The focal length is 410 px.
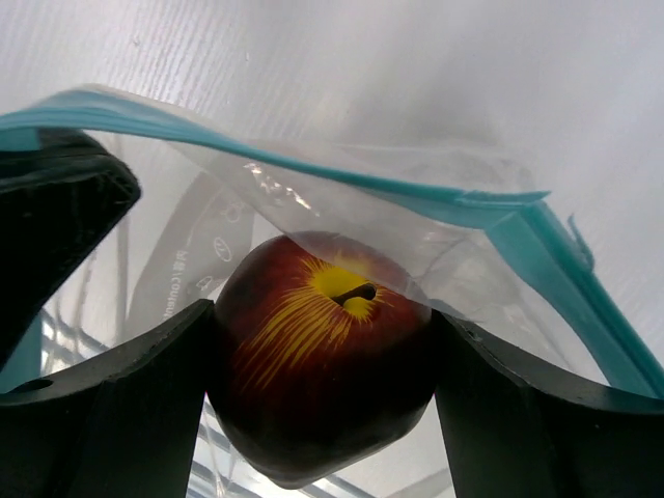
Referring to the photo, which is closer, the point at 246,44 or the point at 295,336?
the point at 295,336

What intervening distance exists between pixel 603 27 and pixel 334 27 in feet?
0.386

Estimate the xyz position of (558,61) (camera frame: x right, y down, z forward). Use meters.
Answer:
(0.102, -0.086, 0.180)

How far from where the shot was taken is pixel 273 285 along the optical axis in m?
0.116

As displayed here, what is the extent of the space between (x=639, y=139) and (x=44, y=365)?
0.354 meters

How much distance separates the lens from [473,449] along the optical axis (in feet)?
0.323

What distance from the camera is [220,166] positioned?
0.208 meters

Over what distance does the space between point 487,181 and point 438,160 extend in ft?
0.086

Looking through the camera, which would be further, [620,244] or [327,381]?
[620,244]

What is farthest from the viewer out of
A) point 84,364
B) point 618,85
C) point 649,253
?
point 649,253

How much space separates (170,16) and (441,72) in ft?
0.423

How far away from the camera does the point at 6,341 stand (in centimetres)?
7.2

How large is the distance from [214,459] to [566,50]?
0.302 m

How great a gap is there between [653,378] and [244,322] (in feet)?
0.771

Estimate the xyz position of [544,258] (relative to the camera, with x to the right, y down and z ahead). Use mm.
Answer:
(109, 3, 207)

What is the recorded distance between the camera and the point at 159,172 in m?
0.211

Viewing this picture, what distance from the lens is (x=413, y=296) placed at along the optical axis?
0.126 m

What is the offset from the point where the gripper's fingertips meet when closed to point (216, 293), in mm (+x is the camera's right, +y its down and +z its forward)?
(-62, 3, 80)

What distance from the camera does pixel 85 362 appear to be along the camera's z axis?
0.088 meters

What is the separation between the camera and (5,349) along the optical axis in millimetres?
73

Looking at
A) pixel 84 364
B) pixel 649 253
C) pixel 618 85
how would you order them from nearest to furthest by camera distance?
1. pixel 84 364
2. pixel 618 85
3. pixel 649 253

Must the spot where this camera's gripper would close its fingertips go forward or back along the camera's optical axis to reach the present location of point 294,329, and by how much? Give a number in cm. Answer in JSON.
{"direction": "back", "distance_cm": 4.3}

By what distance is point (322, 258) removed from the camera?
0.413ft

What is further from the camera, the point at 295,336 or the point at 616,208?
the point at 616,208

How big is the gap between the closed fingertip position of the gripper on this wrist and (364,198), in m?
0.079

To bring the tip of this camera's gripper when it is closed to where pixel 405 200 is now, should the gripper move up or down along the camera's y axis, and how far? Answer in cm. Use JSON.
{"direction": "up", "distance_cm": 4.6}

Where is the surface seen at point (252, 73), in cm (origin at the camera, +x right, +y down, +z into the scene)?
(-3.8, -8.5, 19.3)
